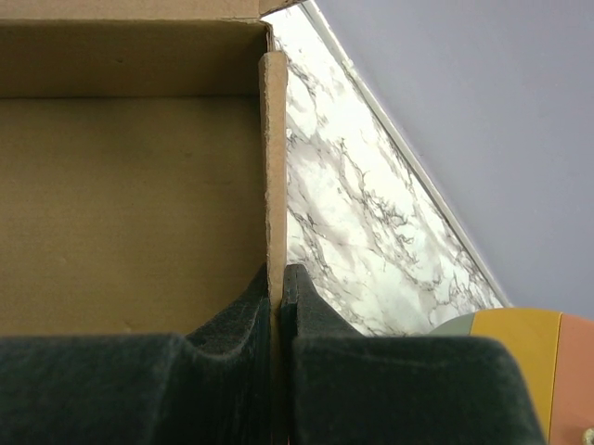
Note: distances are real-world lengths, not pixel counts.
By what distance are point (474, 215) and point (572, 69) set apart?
0.244 meters

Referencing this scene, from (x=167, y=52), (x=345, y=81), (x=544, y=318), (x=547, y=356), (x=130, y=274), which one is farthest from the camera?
(x=345, y=81)

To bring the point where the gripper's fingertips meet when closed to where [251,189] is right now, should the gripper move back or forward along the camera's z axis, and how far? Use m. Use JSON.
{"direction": "forward", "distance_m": 0.024}

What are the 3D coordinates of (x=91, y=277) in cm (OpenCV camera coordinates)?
(-9.4, 2.4, 16.5)

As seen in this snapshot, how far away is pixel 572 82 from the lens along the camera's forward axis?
0.395m

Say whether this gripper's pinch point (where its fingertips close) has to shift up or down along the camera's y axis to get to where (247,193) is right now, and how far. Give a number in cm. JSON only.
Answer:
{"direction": "up", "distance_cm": 3.3}

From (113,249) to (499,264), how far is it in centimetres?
62.2

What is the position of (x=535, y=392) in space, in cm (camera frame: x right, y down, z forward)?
(19.6, 14.0, 30.0)

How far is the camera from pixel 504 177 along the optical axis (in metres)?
0.509

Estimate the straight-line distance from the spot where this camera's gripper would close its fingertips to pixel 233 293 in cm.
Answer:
3.3

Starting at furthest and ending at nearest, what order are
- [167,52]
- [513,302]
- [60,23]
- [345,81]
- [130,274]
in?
1. [513,302]
2. [345,81]
3. [130,274]
4. [167,52]
5. [60,23]

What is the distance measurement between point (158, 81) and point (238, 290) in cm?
9.8

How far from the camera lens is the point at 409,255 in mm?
495

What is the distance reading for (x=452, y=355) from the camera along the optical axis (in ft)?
0.108

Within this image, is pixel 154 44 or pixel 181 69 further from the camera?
pixel 181 69

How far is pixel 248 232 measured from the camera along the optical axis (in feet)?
0.560

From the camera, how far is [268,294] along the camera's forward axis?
10.8 centimetres

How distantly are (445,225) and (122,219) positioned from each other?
498 mm

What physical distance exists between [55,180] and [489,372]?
0.189 meters

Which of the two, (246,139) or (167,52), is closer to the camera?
(167,52)

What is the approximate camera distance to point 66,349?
33mm

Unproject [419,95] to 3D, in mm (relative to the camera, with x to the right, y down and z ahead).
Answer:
(164, -176, 495)

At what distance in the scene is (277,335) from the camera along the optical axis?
0.101m

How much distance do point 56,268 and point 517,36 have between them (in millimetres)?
473

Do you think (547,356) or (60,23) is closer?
(60,23)

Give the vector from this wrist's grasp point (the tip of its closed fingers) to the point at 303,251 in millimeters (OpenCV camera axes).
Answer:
(12, 11, 240)

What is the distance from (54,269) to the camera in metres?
0.164
